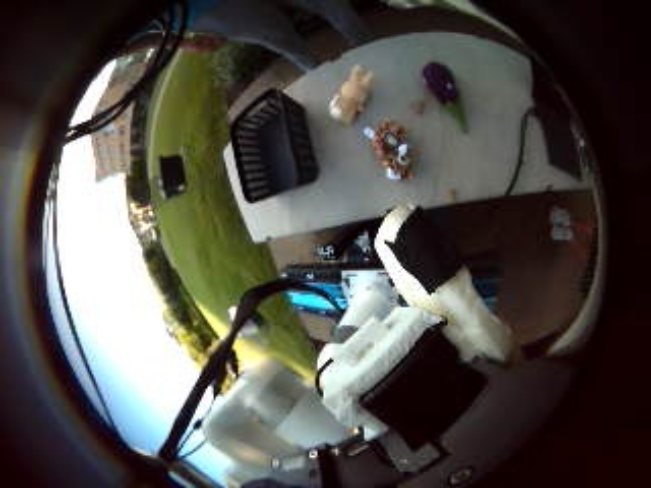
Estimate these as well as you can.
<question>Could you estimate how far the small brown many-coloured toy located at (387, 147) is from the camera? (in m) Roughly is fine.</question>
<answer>Maybe 0.34m.</answer>
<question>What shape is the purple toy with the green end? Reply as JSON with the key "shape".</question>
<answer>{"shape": "elongated, like an eggplant"}</answer>
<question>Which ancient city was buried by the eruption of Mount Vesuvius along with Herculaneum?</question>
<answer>Pompeii was buried by the eruption in AD 79.</answer>
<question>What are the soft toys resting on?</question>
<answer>A pale tabletop.</answer>
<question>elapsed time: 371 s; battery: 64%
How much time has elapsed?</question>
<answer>371 seconds.</answer>
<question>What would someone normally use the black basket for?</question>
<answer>It is normally used for holding, storing or carrying things.</answer>
